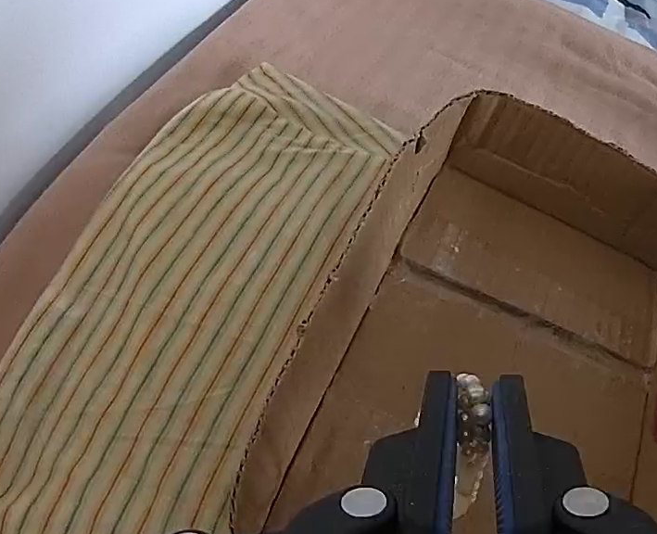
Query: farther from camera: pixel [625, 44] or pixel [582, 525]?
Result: Pixel [625, 44]
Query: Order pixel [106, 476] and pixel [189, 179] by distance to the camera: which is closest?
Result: Pixel [106, 476]
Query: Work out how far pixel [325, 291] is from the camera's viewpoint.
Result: 20.9 centimetres
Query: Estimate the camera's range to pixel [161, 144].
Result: 32.2 centimetres
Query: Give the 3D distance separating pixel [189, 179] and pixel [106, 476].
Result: 16.1 centimetres
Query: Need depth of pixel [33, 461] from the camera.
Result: 22.0 centimetres
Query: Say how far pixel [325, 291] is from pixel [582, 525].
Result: 15.1 centimetres
